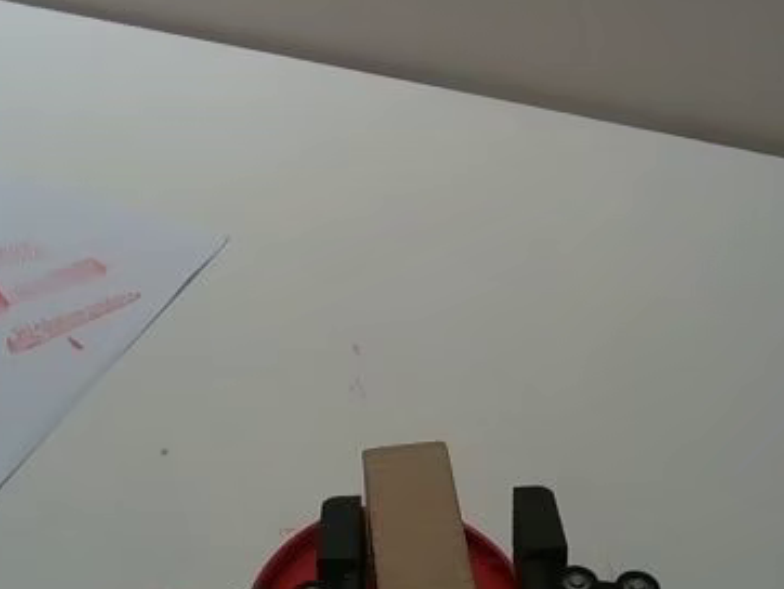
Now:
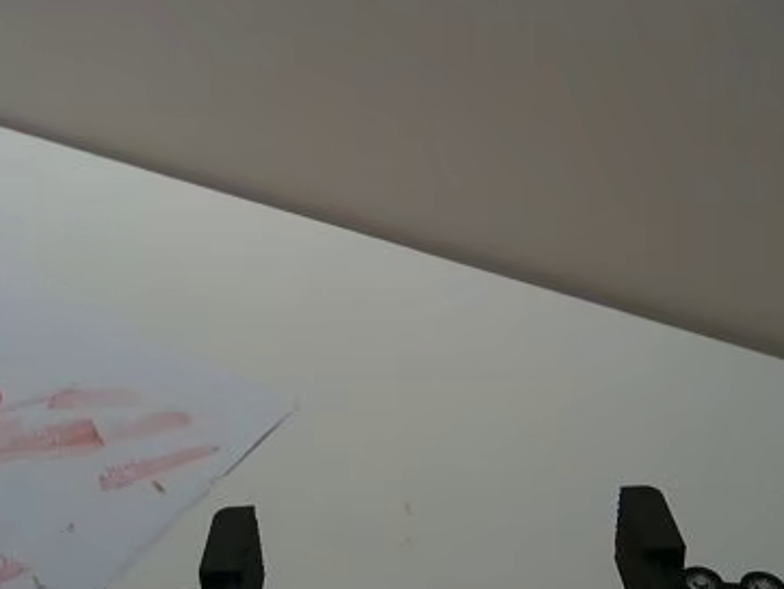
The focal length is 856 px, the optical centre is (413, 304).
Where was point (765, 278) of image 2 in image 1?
[737, 57]
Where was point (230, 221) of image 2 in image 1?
[137, 51]
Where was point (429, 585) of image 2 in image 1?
[387, 421]
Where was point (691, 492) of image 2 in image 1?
[667, 296]
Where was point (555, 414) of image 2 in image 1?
[514, 227]
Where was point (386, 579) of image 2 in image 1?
[339, 418]
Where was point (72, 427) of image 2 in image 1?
out of view
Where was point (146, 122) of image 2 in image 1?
out of view
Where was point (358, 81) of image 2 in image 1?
out of view
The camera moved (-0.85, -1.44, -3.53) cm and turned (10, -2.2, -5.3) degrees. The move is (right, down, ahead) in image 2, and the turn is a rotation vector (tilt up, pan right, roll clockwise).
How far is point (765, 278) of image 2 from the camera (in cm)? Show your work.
Match in image 1: (737, 57)
Lens distortion: small
Without the rotation = (737, 57) rotated by (-10, 2.2, 5.3) degrees = (779, 241)
Shift in y = 241 - 278 = -37 px
Pixels from centre = 241 - 304 = -63 px
Depth = (focal length · move down - pixels from centre · move ahead) / shift = (856 · (-1.44) - (-63) · (-3.53)) / (-37) = (-1232.64 - 222.39) / (-37) = -1455.03 / (-37) = 39.3 cm
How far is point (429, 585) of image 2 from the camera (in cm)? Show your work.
Match in image 1: (387, 421)
Lens distortion: small
Without the rotation = (387, 421) rotated by (-10, 2.2, 5.3) degrees = (401, 577)
Shift in x = 401 - 429 = -28 px
Pixels from centre = 401 - 413 = -12 px
Depth = (focal length · move right - pixels from centre · move ahead) / shift = (856 · (-0.85) - (-12) · (-3.53)) / (-28) = (-727.6 - 42.36) / (-28) = -769.96 / (-28) = 27.5 cm
